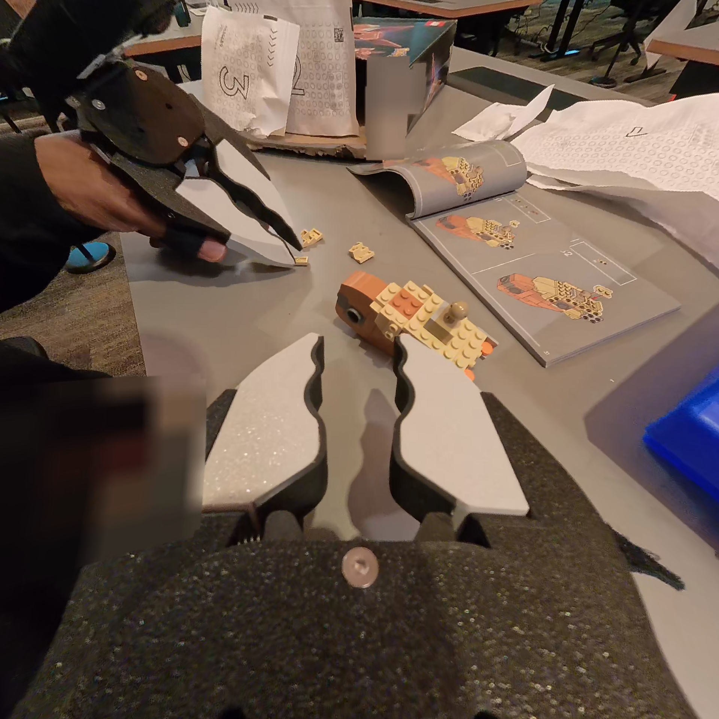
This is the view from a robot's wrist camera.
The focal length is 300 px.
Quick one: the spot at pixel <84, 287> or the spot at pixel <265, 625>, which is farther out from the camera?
the spot at pixel <84, 287>

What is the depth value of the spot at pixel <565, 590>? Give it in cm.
5.1 centimeters

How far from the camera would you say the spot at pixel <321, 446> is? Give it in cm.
7.5 centimeters

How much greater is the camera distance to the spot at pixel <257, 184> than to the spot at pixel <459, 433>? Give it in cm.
15.8 centimeters

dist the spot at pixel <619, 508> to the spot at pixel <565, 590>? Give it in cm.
14.4 centimeters

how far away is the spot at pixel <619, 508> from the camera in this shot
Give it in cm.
15.1 centimeters

